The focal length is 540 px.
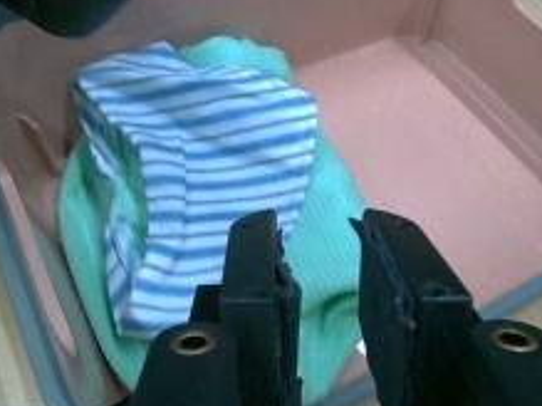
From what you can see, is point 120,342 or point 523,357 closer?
point 523,357

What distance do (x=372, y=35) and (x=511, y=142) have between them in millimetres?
104

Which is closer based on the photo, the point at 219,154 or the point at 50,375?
the point at 50,375

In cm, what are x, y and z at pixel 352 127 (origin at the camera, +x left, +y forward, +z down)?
(-4.5, 29.4, -4.1)

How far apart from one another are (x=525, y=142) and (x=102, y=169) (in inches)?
8.64

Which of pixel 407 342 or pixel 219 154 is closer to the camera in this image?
pixel 407 342

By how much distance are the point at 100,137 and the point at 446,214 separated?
0.169m

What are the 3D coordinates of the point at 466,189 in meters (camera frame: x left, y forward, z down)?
(-0.100, 0.273, -0.007)

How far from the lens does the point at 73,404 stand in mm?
128

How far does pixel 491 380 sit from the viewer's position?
0.062 m

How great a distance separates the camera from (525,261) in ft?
0.823

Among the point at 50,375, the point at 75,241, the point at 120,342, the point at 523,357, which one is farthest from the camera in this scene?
the point at 75,241

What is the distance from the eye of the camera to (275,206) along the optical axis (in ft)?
0.765

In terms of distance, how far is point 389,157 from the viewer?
284 millimetres

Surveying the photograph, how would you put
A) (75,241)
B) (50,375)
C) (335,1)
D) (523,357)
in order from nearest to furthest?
(523,357) → (50,375) → (75,241) → (335,1)

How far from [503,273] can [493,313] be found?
0.120m

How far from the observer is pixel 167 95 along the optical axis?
0.241 m

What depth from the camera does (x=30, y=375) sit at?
0.708 ft

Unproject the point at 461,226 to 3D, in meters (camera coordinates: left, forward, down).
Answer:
(-0.093, 0.261, 0.012)

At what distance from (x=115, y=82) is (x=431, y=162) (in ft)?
0.534

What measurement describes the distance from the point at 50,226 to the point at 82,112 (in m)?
0.054

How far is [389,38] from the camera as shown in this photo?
33.6 centimetres

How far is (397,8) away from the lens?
32.0cm
